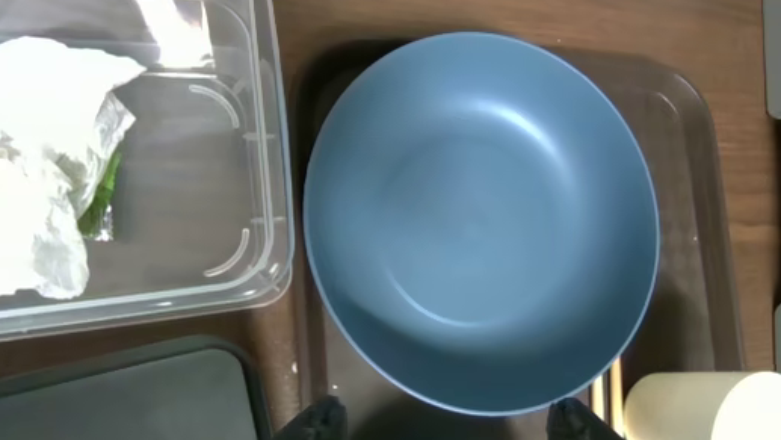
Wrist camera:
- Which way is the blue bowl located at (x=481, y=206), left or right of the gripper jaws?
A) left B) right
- B)
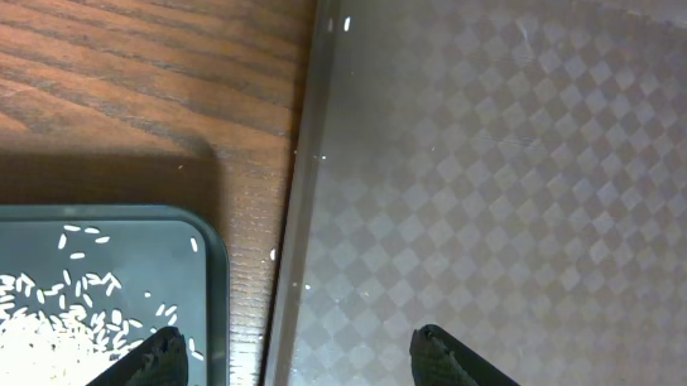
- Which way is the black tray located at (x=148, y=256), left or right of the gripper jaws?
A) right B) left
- B)
